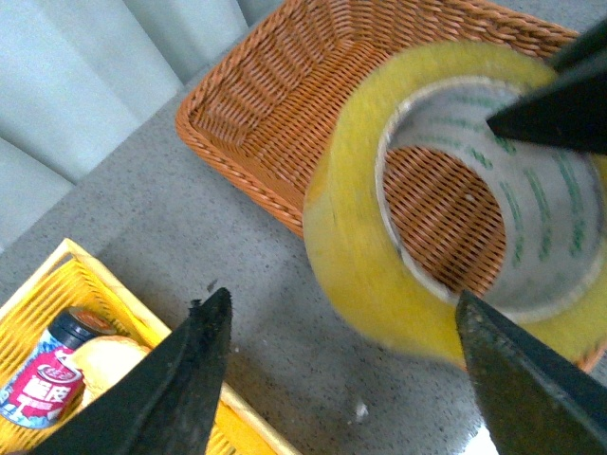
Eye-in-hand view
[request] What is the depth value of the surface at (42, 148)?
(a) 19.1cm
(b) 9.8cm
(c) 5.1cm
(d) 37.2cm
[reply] (d) 37.2cm
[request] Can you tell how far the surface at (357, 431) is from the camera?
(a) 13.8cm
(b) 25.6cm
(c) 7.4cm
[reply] (b) 25.6cm
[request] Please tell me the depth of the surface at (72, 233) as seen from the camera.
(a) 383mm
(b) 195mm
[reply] (a) 383mm
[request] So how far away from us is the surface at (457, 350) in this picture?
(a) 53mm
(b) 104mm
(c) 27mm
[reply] (b) 104mm
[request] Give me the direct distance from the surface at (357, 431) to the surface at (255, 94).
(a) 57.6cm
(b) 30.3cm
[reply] (b) 30.3cm
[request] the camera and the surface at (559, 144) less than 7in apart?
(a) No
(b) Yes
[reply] (b) Yes
